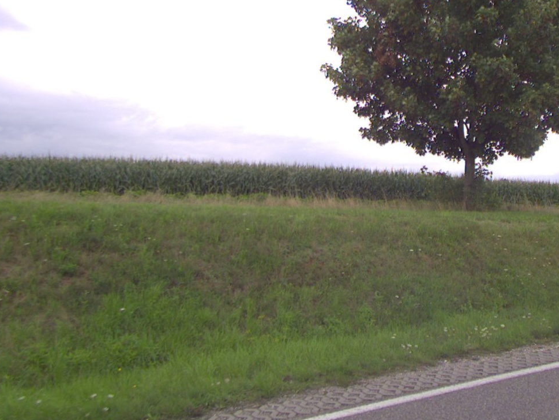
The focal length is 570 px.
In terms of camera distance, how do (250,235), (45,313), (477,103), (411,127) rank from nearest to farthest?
(45,313), (250,235), (477,103), (411,127)

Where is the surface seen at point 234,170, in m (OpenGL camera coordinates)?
(-2.01, 1.76, -27.13)

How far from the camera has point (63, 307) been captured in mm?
6689

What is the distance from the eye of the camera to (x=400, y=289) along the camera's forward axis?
832 centimetres

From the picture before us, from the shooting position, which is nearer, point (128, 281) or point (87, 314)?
point (87, 314)

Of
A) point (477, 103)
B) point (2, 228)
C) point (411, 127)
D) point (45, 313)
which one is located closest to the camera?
point (45, 313)

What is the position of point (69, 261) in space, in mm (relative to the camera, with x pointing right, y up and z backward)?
(-2485, -597, -7330)

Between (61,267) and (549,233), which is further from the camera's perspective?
(549,233)

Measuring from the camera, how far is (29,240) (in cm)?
746

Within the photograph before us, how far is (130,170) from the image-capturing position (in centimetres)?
2646

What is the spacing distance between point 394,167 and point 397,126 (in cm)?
1000

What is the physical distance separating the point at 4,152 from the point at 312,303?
22.7 meters

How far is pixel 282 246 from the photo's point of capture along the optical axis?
8534mm

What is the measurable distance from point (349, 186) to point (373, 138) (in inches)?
291

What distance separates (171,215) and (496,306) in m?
4.99

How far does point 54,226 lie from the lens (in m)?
7.83

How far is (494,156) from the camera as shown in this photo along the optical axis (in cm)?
1780

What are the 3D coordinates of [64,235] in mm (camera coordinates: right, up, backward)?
(-2667, -320, -7715)

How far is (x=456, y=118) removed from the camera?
1784 centimetres

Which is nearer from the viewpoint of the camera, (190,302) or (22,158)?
(190,302)

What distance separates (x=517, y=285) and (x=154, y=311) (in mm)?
5709

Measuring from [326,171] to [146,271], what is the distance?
2127 centimetres

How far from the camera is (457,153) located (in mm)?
19540
